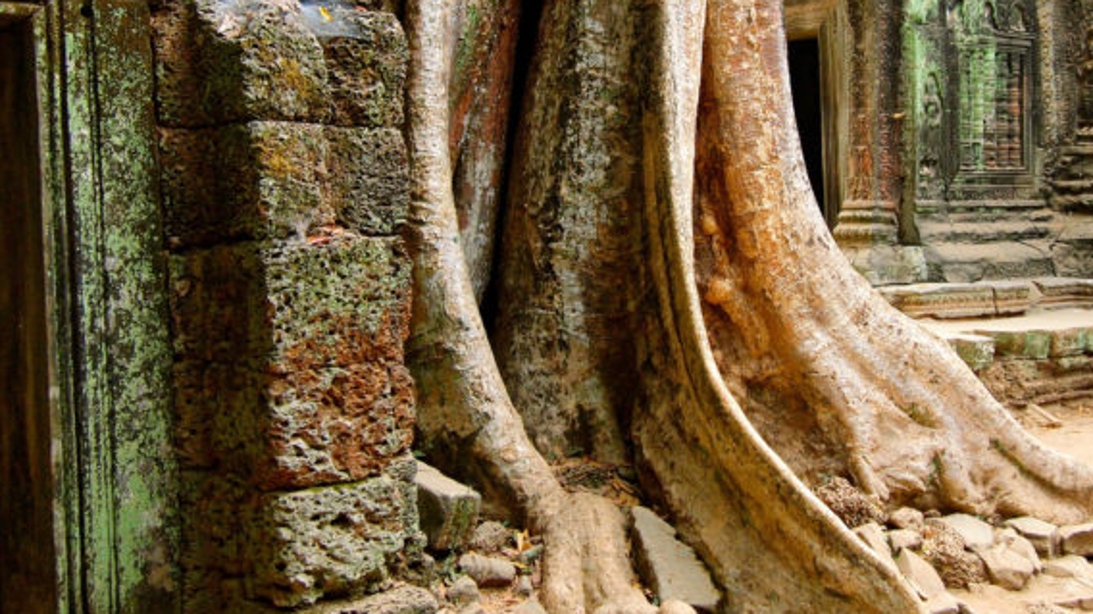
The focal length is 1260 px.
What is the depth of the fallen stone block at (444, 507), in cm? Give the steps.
Opposite edges: (434, 467), (434, 552)
True size ≈ 19.0 cm
Apparent size = 552 - 467 = 85 px
Distance = focal length × true size / apparent size = 1260 × 19.0 / 85 = 281.6 cm
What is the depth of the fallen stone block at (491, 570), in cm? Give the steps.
Opposite edges: (458, 567), (517, 575)
True size ≈ 13.5 cm
Apparent size = √((517 - 458)² + (575 - 567)²) = 60 px
Distance = focal length × true size / apparent size = 1260 × 13.5 / 60 = 283.5 cm
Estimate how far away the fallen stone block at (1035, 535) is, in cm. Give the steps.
Opposite edges: (1014, 517), (1055, 555)
True size ≈ 16.9 cm
Apparent size = √((1055 - 1014)² + (555 - 517)²) = 56 px
Distance = focal length × true size / apparent size = 1260 × 16.9 / 56 = 380.2 cm
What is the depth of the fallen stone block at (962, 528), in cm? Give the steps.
Opposite edges: (931, 520), (994, 543)
True size ≈ 19.6 cm
Apparent size = √((994 - 931)² + (543 - 520)²) = 67 px
Distance = focal length × true size / apparent size = 1260 × 19.6 / 67 = 368.6 cm
